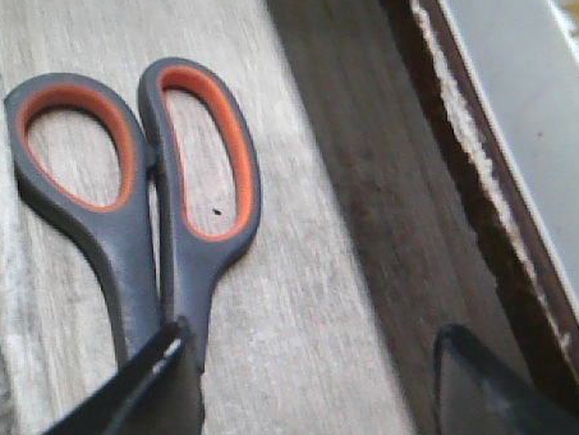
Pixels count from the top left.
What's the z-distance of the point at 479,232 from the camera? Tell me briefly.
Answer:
The point at 479,232 lies at roughly 157mm from the camera.
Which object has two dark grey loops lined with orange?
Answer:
A pair of scissors
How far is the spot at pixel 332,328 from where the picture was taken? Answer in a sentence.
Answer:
The spot at pixel 332,328 has a depth from the camera of 212mm.
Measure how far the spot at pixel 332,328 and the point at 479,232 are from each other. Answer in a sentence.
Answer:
The spot at pixel 332,328 and the point at 479,232 sit about 73mm from each other.
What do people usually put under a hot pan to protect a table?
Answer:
A trivet
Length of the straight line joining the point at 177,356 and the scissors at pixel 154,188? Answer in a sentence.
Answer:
In the real scene, the point at 177,356 and the scissors at pixel 154,188 are separated by 110mm, point to point.
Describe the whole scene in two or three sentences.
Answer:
A pair of scissors with dark grey and orange handles lies on a pale, weathered-looking surface. A dark band and a lighter grey strip run diagonally along the right side. Two blurry dark gripper fingertips show at the bottom edge.
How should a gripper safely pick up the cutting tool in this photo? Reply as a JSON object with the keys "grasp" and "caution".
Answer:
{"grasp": "Close gently around the handles, keeping them together", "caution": "Keep the blades pointed away from people and don't let them swing open"}
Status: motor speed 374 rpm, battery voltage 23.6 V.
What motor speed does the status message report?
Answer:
The reported motor speed is 374 rpm.
